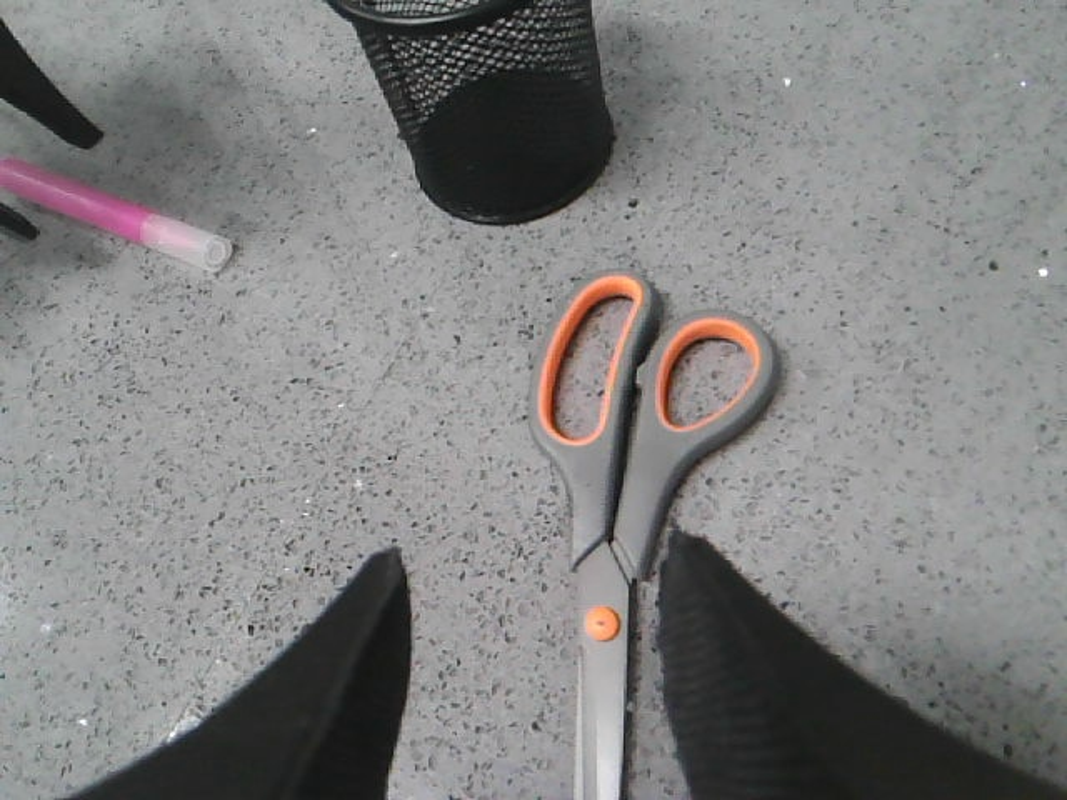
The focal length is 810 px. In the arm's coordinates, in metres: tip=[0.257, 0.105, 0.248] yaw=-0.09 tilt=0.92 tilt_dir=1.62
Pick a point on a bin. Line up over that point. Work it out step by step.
Bin: at (485, 100)
Spot straight below the gripper: (637, 738)
Error right in the image ≈ -0.026 m
Error up in the image ≈ 0.189 m
Image right, in the arm's axes = (cos(yaw), sin(yaw)) = (cos(-0.09), sin(-0.09)) = (0.996, -0.090)
Image up, in the arm's axes = (-sin(yaw), cos(yaw)) = (0.090, 0.996)
Move = error right × image right + error up × image up = -0.026 × (0.996, -0.090) + 0.189 × (0.090, 0.996) = (-0.009, 0.191) m
Target = tip + move = (0.257, 0.105) + (-0.009, 0.191) = (0.248, 0.296) m
Distance to move = √((-0.009)² + 0.191²) = 0.191 m
Lined up before the move (within 0.02 m)? 0.191 ≥ 0.02, so no
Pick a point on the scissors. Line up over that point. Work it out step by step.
Scissors: at (621, 452)
Spot straight below the gripper: (637, 738)
Error right in the image ≈ 0.004 m
Error up in the image ≈ 0.081 m
Image right, in the arm's axes = (cos(yaw), sin(yaw)) = (cos(-0.09), sin(-0.09)) = (0.996, -0.090)
Image up, in the arm's axes = (-sin(yaw), cos(yaw)) = (0.090, 0.996)
Move = error right × image right + error up × image up = 0.004 × (0.996, -0.090) + 0.081 × (0.090, 0.996) = (0.011, 0.080) m
Target = tip + move = (0.257, 0.105) + (0.011, 0.080) = (0.268, 0.185) m
Distance to move = √(0.011² + 0.080²) = 0.081 m
Lined up before the move (within 0.02 m)? 0.081 ≥ 0.02, so no
